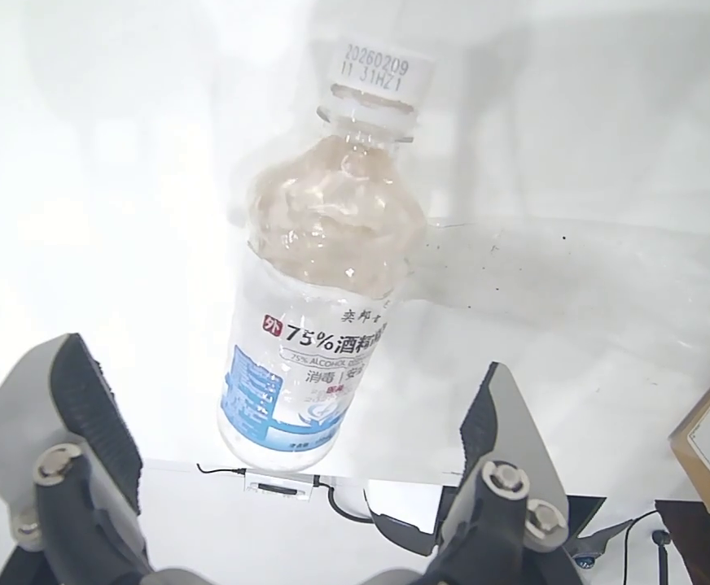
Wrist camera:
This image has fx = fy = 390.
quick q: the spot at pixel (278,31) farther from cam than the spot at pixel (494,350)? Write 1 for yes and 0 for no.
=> 0
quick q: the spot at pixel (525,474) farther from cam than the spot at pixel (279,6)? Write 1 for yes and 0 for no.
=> 0
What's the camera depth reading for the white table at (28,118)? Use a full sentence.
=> The estimated depth of the white table at (28,118) from the camera is 15.1 cm.
